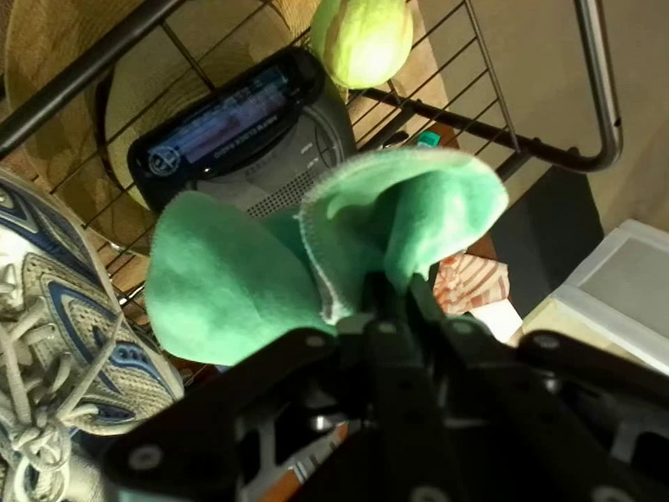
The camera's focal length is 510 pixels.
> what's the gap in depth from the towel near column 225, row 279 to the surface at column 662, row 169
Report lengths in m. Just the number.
2.52
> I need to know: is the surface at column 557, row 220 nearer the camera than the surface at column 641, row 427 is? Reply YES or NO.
NO.
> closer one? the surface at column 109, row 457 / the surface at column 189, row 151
surface at column 109, row 457
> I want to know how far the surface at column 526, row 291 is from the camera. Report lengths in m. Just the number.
2.74
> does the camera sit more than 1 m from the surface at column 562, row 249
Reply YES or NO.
YES.
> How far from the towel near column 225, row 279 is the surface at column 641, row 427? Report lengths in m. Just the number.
0.12
